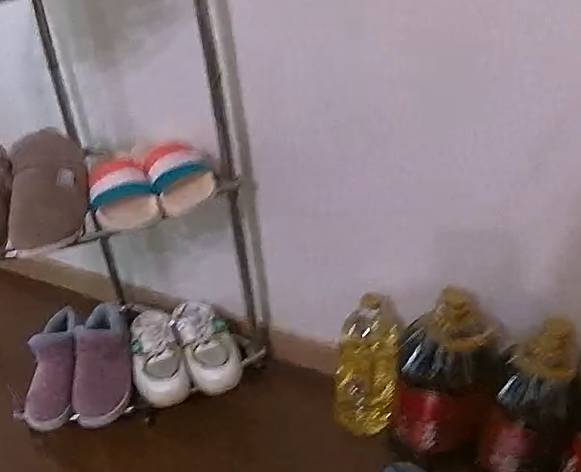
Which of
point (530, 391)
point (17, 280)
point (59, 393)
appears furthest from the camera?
point (17, 280)

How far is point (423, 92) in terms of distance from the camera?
2.677ft

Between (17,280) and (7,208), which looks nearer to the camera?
(7,208)

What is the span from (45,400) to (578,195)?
37.70 inches

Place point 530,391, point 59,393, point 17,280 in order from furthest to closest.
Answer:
point 17,280, point 59,393, point 530,391

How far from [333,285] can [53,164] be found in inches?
20.06

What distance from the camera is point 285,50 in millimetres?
873

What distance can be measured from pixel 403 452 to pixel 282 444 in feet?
0.745

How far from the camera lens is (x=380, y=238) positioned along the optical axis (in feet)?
3.245

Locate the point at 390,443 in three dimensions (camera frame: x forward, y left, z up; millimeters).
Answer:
(1075, -188, -364)

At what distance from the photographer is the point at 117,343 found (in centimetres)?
112.9

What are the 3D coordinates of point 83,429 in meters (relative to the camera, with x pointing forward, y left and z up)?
(1.156, 0.406, -0.383)

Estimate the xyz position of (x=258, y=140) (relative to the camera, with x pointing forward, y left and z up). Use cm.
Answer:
(99.1, 4.9, 15.1)

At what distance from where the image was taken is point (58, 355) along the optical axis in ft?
3.602

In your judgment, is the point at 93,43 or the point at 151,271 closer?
the point at 93,43

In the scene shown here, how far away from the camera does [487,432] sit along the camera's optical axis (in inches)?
36.55

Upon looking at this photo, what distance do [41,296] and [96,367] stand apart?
501 mm

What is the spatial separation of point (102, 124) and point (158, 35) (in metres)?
0.246

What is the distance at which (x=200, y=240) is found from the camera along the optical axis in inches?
46.49

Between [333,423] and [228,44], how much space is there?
27.72 inches

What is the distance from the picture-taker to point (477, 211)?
877mm

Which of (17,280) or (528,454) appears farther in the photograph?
(17,280)

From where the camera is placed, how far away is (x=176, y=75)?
97.9cm
